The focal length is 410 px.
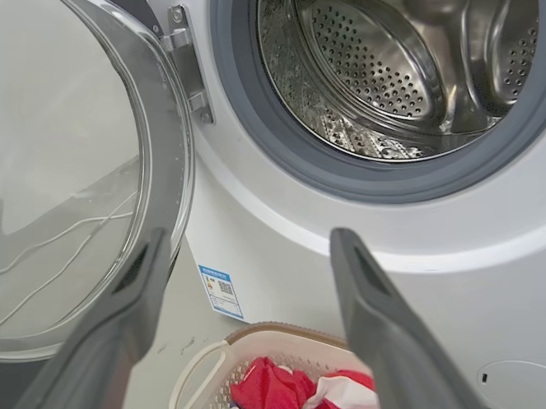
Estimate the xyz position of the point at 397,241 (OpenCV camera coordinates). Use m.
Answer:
(0.143, 0.042, 0.479)

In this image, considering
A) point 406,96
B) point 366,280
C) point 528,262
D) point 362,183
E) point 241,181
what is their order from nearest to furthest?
point 366,280 < point 528,262 < point 362,183 < point 241,181 < point 406,96

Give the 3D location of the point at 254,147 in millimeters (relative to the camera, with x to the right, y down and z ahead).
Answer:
(-24, -73, 515)

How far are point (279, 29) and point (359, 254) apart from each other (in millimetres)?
745

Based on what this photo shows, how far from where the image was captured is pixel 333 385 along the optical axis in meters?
0.52

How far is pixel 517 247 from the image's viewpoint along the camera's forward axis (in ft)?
1.32

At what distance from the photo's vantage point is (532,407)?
0.50 meters

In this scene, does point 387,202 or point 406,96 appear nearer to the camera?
point 387,202

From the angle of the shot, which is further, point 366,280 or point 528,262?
point 528,262

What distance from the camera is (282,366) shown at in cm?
54.2

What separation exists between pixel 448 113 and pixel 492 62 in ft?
0.36

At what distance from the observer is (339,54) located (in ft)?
2.61

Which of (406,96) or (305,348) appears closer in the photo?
(305,348)

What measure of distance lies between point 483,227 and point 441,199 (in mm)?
48

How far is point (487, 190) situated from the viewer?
1.314 ft

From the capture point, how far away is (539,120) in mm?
346

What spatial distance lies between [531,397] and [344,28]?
646mm

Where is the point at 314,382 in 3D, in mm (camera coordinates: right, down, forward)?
(56, 245, 556)

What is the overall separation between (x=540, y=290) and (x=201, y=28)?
17.63 inches

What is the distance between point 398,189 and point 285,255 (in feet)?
0.62

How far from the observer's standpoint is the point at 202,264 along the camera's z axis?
0.69 m

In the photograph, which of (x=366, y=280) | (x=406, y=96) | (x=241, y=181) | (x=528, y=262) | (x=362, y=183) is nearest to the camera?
(x=366, y=280)

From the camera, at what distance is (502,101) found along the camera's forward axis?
27.89 inches
